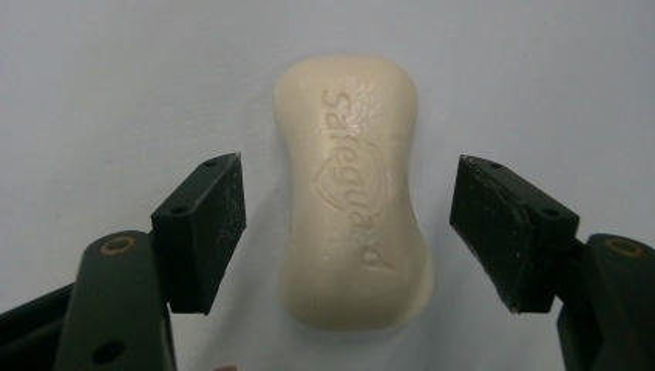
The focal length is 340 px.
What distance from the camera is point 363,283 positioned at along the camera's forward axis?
0.10 meters

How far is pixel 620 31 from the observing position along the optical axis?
14.9 cm

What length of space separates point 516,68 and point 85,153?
181 millimetres

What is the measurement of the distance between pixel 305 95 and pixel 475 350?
0.11m

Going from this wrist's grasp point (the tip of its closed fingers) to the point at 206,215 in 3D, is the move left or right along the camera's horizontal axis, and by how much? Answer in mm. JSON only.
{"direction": "left", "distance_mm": 33}

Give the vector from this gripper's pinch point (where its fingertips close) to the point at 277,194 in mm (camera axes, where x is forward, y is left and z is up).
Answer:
(24, 24, -8)

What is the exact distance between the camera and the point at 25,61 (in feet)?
0.44

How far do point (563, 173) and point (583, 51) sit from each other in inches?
2.23

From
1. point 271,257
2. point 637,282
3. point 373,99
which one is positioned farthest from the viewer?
point 271,257

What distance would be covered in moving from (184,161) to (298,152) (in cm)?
5.3

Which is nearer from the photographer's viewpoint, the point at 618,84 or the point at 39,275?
the point at 39,275

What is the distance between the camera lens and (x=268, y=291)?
0.416 feet

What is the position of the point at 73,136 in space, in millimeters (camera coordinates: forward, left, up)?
(131, 100, 19)

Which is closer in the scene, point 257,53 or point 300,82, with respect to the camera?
point 300,82

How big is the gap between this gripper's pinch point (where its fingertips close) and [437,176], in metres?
0.05

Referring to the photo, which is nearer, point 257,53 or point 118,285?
point 118,285

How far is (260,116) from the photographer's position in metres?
0.14

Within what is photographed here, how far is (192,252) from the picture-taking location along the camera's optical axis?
0.241 ft

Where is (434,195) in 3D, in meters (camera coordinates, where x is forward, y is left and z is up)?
(0.135, -0.043, -0.004)

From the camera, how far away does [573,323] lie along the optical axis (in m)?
0.07

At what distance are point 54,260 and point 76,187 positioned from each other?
28 mm

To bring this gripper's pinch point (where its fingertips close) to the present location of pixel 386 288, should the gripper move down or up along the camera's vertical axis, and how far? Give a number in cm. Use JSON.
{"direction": "down", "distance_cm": 3.5}

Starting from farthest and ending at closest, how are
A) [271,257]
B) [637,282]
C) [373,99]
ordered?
[271,257] > [373,99] > [637,282]

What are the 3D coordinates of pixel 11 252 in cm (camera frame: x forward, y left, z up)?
(12.4, 11.8, -2.5)

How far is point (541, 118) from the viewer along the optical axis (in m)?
0.14

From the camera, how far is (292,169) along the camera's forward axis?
0.366ft
